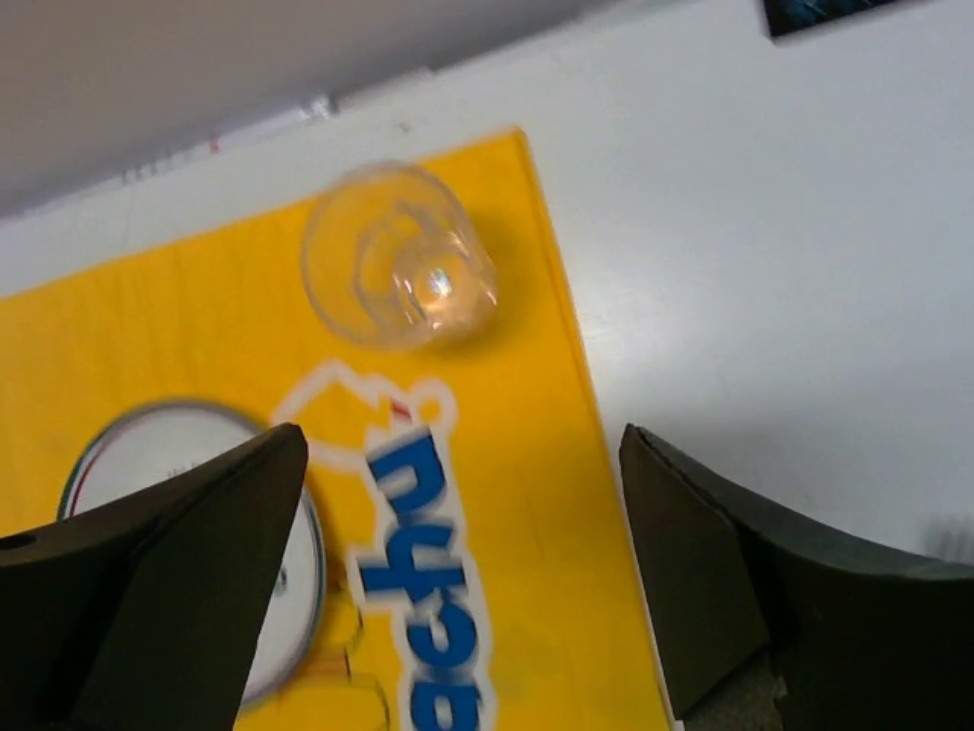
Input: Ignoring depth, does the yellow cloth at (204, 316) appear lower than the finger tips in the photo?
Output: no
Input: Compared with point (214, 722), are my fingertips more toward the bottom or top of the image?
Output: top
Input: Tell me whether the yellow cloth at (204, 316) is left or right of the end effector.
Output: left
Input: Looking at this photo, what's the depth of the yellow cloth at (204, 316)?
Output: 15.5 inches
